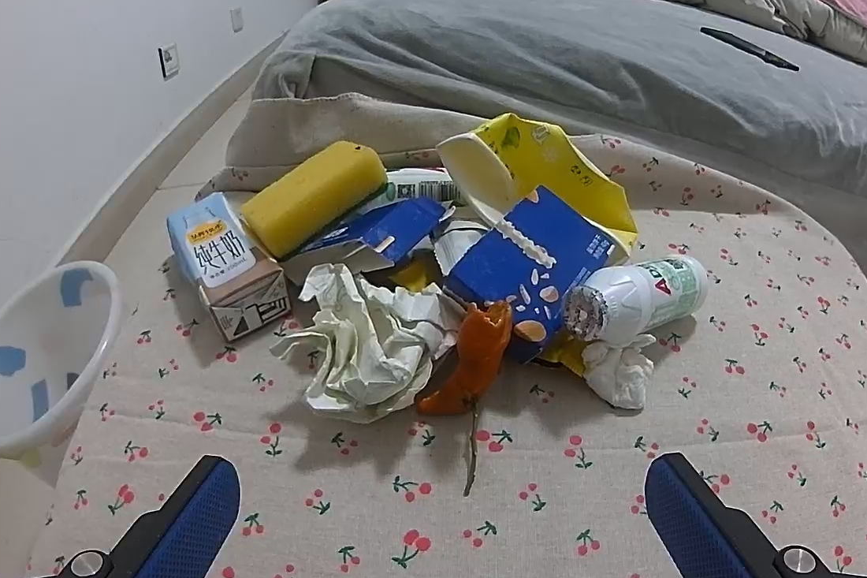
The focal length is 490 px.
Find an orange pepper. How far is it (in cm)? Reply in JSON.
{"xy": [470, 366], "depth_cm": 22.1}
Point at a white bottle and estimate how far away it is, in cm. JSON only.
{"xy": [639, 295], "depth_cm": 21.8}
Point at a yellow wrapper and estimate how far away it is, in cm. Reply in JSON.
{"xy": [560, 161], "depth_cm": 28.1}
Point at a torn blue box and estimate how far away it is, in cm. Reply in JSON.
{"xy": [521, 263], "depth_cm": 24.3}
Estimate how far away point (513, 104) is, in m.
0.341
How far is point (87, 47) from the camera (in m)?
0.683
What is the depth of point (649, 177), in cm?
35.6
